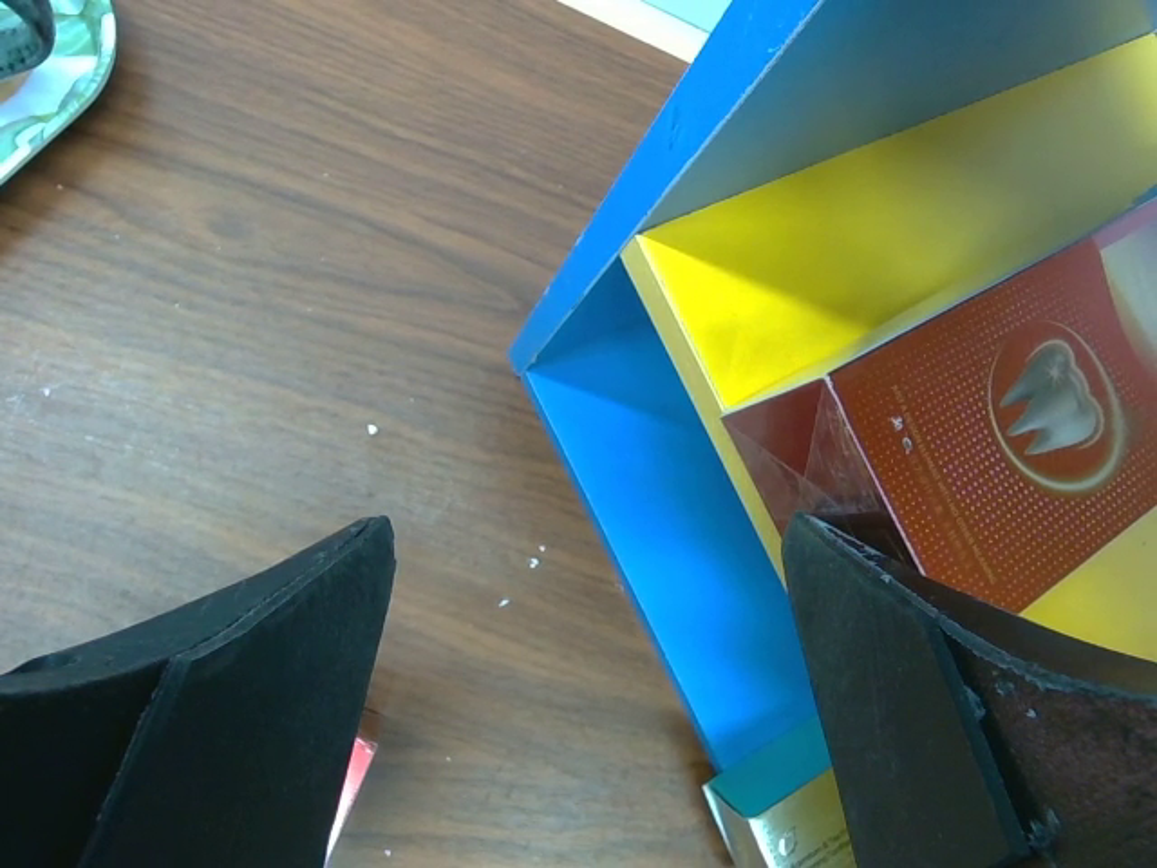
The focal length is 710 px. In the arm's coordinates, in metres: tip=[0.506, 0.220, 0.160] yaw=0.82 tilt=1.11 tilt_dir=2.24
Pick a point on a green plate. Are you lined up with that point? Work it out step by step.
Green plate: at (42, 100)
Going straight down, the gripper lands at: (490, 561)
Error right in the image ≈ -0.167 m
Error up in the image ≈ 0.159 m
Image right, in the arm's axes = (cos(yaw), sin(yaw)) = (cos(0.82), sin(0.82)) = (0.682, 0.731)
Image up, in the arm's axes = (-sin(yaw), cos(yaw)) = (-0.731, 0.682)
Move = error right * image right + error up * image up = -0.167 * (0.682, 0.731) + 0.159 * (-0.731, 0.682) = (-0.230, -0.014) m
Goal = tip + move = (0.506, 0.220) + (-0.230, -0.014) = (0.276, 0.206) m
Length of the move = sqrt((-0.230)^2 + (-0.014)^2) = 0.230 m
Lined up (within 0.02 m)? 0.230 >= 0.02, so no
